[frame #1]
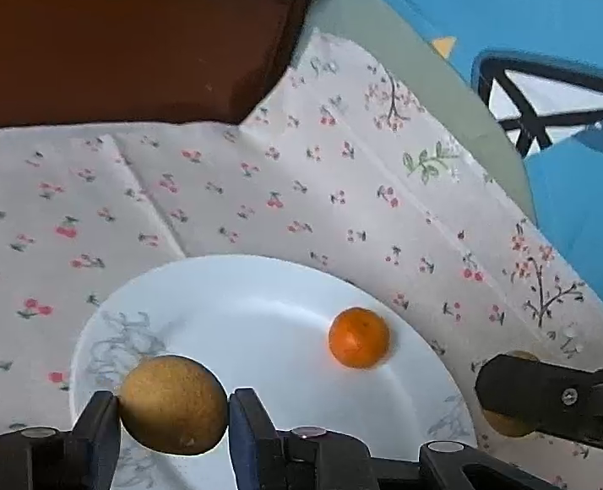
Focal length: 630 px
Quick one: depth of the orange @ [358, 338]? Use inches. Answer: 13.0
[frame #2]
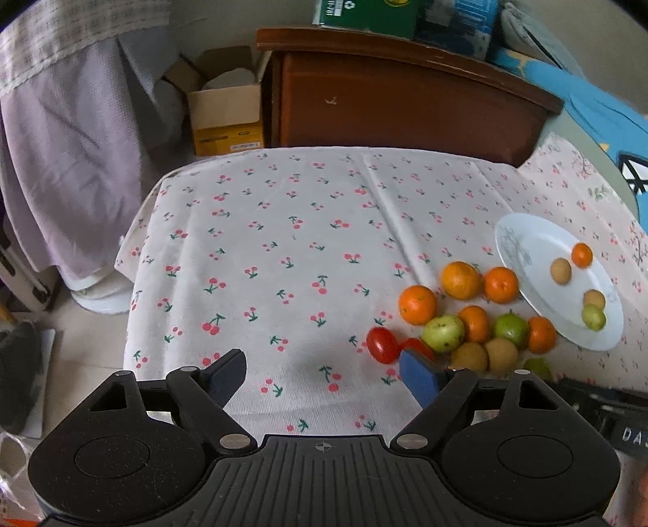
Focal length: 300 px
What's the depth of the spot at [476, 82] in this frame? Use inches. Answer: 12.8
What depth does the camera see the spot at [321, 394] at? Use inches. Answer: 7.1
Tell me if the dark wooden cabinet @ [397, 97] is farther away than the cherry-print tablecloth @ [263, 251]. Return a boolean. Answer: True
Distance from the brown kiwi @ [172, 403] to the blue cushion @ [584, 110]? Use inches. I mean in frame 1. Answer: 11.4
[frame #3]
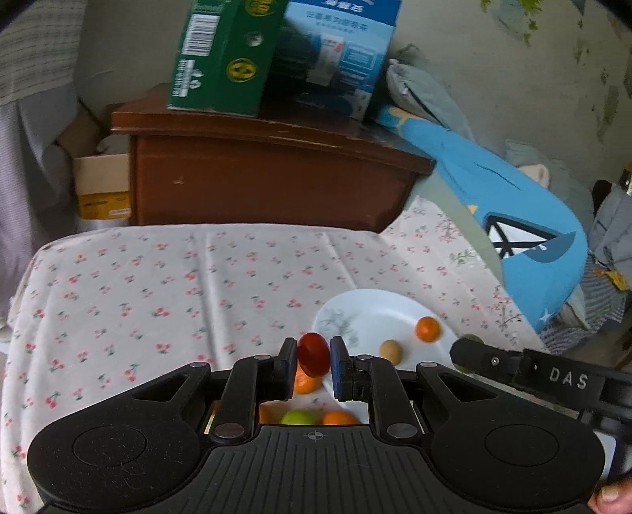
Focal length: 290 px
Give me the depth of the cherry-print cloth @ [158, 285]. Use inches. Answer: 12.2
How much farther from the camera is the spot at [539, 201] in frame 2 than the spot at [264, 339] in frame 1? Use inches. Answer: 2.1
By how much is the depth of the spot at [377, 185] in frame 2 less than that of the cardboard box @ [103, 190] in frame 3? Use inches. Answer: 3.1
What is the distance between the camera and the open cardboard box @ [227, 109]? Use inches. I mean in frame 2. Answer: 17.0
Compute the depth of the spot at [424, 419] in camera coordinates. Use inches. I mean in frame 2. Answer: 2.7
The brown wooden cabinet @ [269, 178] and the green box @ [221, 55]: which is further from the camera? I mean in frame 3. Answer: brown wooden cabinet
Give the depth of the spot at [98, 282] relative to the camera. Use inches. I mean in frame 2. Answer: 19.7
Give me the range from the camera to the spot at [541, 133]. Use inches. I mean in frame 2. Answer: 15.8
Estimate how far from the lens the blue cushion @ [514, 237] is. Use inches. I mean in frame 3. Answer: 13.1
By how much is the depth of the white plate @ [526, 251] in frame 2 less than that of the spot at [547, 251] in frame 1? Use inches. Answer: 2.3
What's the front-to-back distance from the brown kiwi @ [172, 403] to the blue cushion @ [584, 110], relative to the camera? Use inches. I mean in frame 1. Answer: 7.3
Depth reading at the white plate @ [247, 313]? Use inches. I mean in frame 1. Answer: 13.7
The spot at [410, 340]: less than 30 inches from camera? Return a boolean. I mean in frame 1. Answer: True
